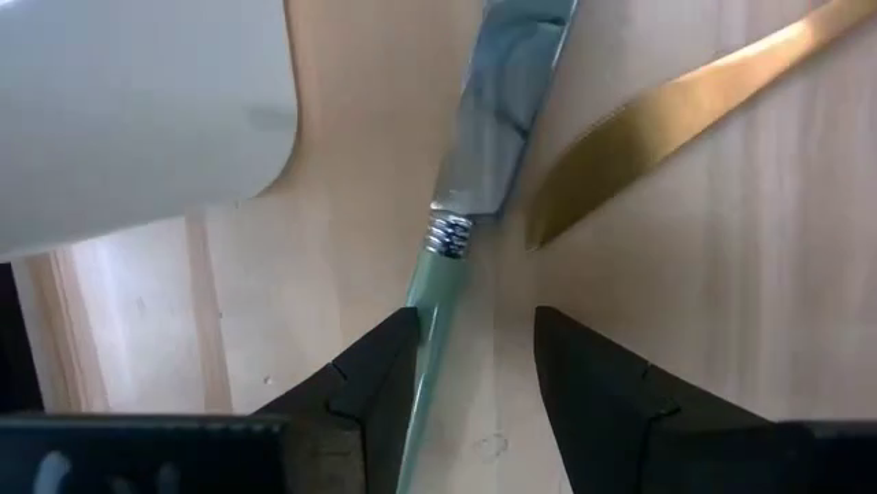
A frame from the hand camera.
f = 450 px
The end effector points straight at the green-handled knife seen at <525, 25> after shifting one centimetre to the right and seven centimetres up.
